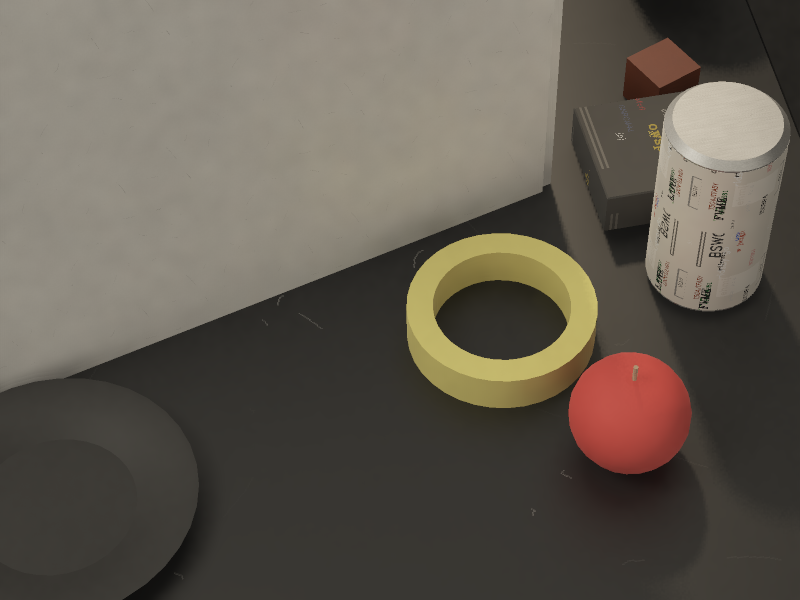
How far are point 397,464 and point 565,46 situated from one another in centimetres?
33.7

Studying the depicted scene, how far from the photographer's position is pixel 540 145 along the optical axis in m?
1.10

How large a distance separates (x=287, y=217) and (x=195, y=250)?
54mm

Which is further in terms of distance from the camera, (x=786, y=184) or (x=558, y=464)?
(x=786, y=184)

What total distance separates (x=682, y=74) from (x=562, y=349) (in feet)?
0.72

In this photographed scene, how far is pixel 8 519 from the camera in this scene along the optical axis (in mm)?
986

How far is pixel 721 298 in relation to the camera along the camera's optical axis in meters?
1.06

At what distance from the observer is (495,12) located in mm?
1001

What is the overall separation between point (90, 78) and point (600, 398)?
0.30 m

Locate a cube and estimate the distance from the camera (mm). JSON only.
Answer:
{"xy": [659, 71], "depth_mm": 1150}

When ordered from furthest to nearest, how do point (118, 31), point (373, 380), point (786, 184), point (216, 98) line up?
1. point (786, 184)
2. point (373, 380)
3. point (216, 98)
4. point (118, 31)

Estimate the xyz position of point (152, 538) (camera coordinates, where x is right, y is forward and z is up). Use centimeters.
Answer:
(-12.6, 96.9, -12.1)

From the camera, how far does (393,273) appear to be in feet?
3.59

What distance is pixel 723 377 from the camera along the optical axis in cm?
104.3

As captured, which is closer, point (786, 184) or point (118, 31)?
point (118, 31)

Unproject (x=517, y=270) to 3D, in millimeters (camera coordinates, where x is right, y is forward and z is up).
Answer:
(67, 1080, 17)

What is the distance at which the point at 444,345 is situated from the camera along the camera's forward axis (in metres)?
1.03

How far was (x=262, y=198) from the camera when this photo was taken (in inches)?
40.14
